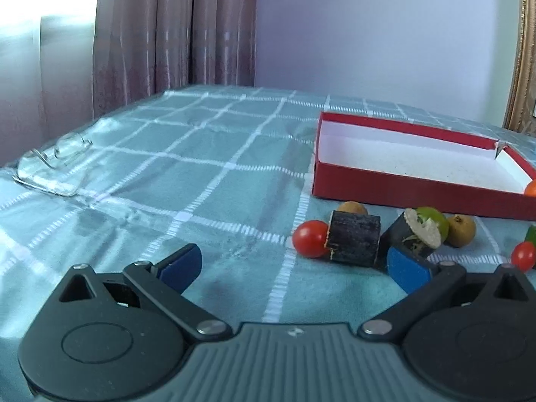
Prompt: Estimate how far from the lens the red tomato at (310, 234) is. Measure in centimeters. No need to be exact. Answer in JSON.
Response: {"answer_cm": 18}

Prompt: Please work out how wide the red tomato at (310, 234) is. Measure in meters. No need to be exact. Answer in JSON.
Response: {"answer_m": 0.02}

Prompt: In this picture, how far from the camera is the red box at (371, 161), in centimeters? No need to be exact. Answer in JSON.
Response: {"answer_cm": 34}

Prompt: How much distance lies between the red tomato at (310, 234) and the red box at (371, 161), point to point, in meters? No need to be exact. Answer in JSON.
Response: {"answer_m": 0.19}

